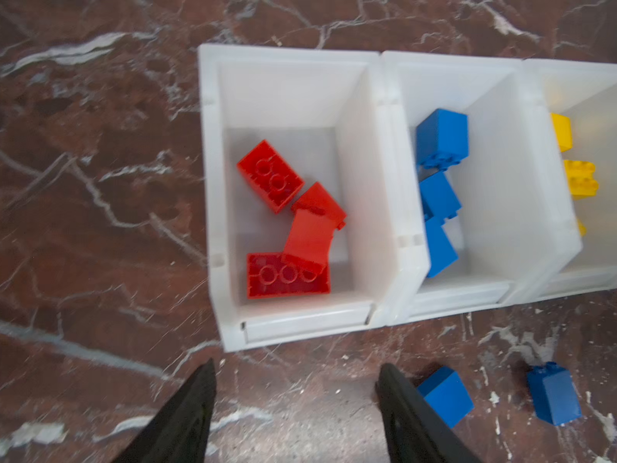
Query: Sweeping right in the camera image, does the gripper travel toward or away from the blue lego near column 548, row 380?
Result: Toward.
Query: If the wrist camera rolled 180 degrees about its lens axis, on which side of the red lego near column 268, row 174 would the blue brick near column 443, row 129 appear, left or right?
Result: Left.
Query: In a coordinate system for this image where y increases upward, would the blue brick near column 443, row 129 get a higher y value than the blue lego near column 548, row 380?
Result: Yes.
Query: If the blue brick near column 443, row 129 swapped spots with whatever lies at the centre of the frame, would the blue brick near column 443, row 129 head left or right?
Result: Left.
